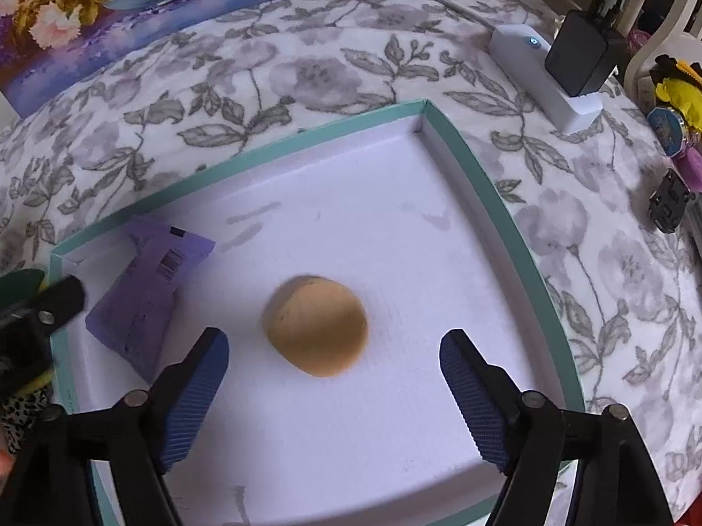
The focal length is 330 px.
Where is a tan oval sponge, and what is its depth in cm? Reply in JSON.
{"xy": [318, 327], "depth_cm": 16.1}
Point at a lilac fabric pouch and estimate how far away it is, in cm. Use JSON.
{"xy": [130, 318], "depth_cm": 16.2}
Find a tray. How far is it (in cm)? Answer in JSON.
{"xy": [365, 463], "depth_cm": 14.9}
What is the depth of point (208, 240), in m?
0.189
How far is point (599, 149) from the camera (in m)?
0.206
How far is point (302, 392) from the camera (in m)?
0.166
